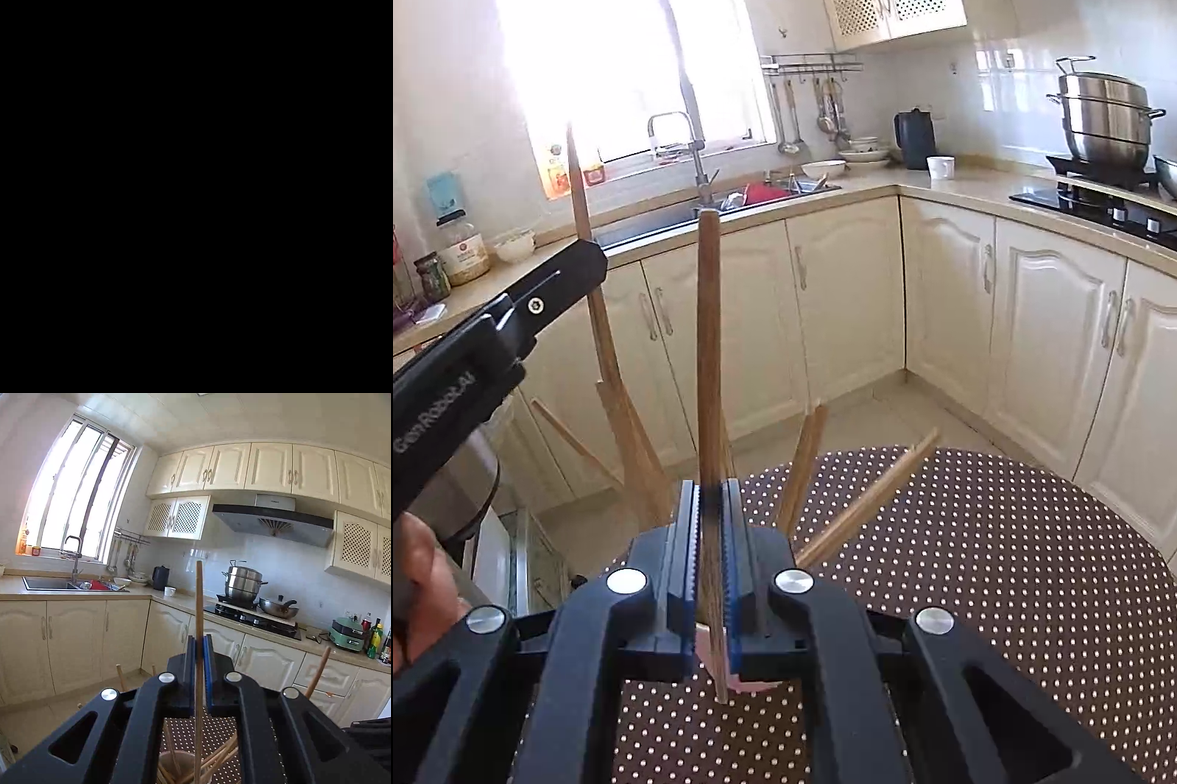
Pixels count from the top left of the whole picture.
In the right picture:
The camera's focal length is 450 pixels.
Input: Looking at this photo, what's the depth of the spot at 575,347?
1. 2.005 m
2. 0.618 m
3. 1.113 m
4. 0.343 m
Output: 3
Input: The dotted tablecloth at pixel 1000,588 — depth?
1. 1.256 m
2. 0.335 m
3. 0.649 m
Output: 2
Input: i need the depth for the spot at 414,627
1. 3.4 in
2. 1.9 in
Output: 1
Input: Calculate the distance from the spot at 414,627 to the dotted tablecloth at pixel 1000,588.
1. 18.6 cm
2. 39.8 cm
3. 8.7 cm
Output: 2
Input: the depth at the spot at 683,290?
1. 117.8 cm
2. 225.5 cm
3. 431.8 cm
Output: 1
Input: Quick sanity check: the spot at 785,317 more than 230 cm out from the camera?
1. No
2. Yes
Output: 1
